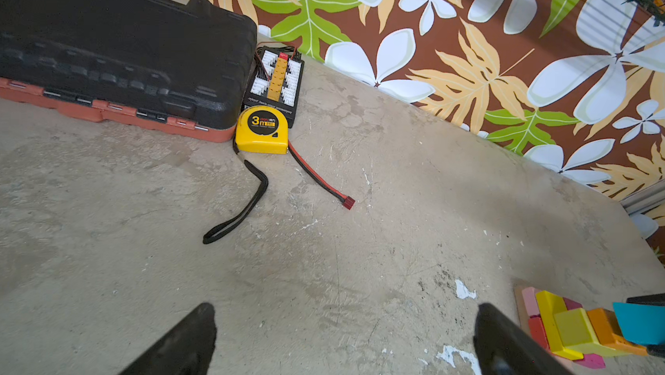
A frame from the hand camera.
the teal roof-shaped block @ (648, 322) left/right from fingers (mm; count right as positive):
+269
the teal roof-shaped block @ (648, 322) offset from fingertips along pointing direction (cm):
8.5
